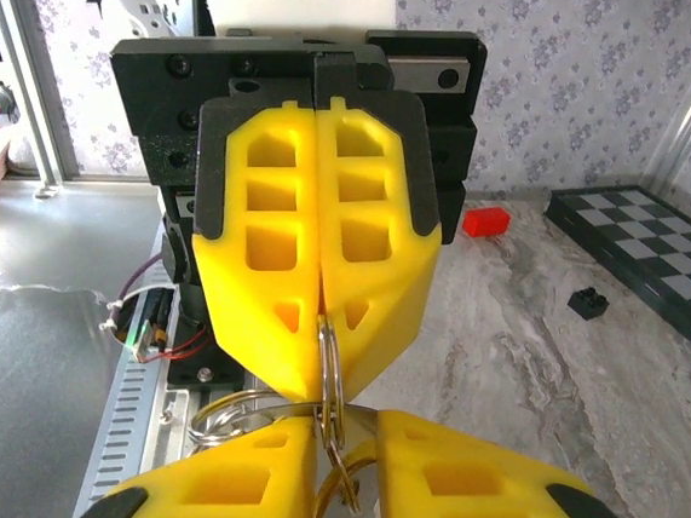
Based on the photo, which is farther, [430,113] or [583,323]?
[583,323]

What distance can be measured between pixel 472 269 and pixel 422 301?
1.799 feet

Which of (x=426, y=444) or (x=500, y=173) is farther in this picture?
(x=500, y=173)

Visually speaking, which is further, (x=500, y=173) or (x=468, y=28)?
(x=500, y=173)

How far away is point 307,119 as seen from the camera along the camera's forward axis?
108mm

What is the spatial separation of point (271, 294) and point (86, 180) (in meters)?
0.736

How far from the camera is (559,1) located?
0.666m

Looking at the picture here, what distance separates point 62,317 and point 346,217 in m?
0.495

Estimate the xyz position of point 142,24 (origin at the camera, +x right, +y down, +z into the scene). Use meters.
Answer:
(-0.172, -0.199, 0.395)

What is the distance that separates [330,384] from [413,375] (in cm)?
40.8

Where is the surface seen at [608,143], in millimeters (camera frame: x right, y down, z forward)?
(460, -202, 824)

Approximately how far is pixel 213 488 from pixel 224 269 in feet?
0.125

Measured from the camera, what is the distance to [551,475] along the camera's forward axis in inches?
2.62

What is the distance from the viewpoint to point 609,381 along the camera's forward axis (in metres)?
0.494

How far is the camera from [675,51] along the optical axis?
0.736 metres

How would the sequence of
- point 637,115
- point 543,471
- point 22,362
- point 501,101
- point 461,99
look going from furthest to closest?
point 637,115, point 501,101, point 22,362, point 461,99, point 543,471

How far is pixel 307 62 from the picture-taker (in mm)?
122

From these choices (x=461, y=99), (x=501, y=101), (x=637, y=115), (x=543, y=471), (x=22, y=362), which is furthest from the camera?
(x=637, y=115)

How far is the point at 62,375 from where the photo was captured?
43.3 cm

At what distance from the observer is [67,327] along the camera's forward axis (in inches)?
18.80

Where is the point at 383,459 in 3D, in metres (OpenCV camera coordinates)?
(0.006, 0.033, 0.078)

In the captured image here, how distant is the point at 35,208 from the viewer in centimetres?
63.7

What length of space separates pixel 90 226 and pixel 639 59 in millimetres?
850
